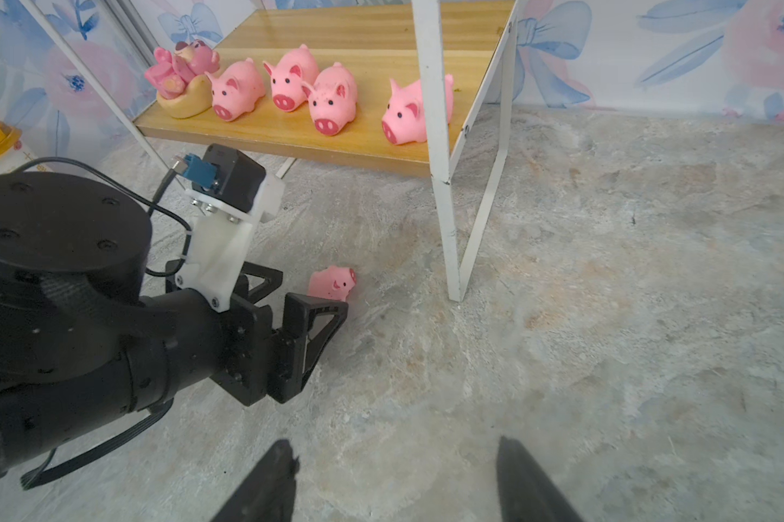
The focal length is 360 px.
Check: the small pink pig @ (299, 67) lies to the left of the end effector?
Yes.

How far in the gripper's pointing direction does the small pink pig @ (299, 67) lie beyond the fingertips?
229 mm.

Using the camera on the wrist, should the hand be nudged up or down to point right at the small pink pig @ (299, 67)?
Up.

